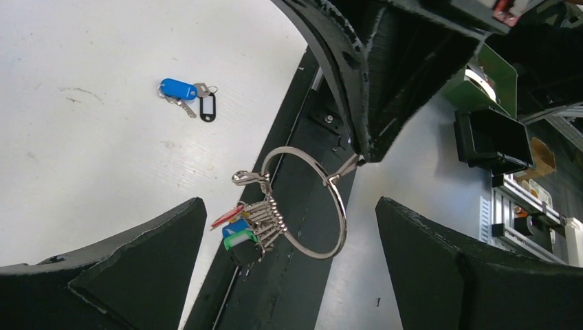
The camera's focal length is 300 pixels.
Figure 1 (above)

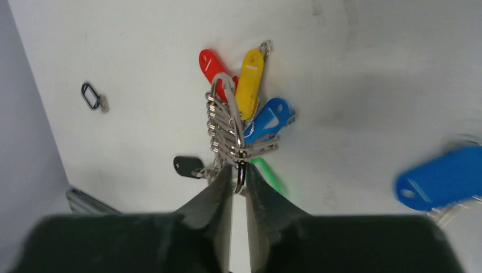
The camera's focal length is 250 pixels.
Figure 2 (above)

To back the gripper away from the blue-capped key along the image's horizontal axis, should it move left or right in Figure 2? left
